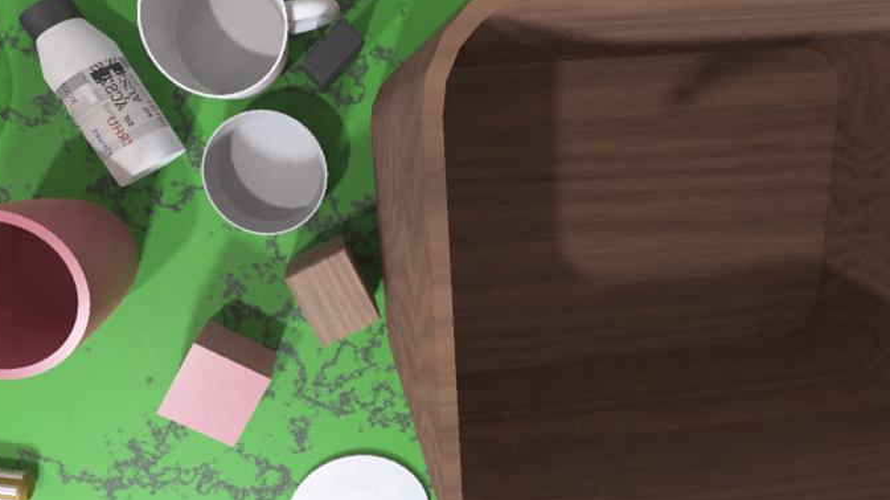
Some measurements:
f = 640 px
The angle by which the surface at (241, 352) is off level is 90 degrees.
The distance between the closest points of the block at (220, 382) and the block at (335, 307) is 4 centimeters.
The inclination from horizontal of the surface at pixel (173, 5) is 87 degrees.
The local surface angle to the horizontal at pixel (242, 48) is 0 degrees.
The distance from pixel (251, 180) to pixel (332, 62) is 11 centimeters.
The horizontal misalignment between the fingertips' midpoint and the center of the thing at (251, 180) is 8 centimeters.
